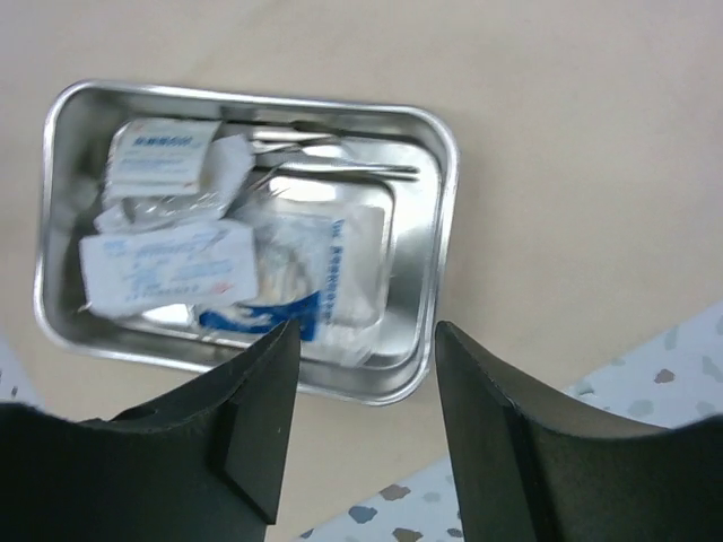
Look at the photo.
[request] Depth estimate for point (196, 302), please. Answer in millimetres.
[reply] 276 mm.
[request] How long would a straight line from point (469, 433) to point (638, 146) be? Answer in millimetres.
[reply] 233 mm.
[request] In this picture, how far from the camera is point (197, 110)? Answer in millimetres.
[reply] 277 mm.
[request] depth from camera for point (469, 433)
Answer in millimetres.
[reply] 98 mm.
